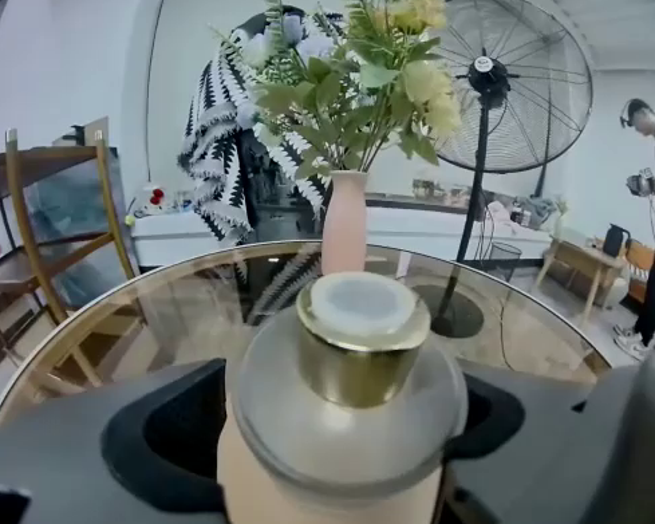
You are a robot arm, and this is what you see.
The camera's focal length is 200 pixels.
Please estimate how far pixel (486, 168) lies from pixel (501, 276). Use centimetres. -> Approximately 103.9 centimetres
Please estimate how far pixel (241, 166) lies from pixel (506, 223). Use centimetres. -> Approximately 188.7 centimetres
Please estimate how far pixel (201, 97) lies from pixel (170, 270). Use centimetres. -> Approximately 53.7 centimetres
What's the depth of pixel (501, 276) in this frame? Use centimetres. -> Approximately 125.0 centimetres
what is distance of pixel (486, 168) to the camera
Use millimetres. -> Approximately 624 millimetres
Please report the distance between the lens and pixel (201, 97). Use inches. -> Approximately 16.8 inches
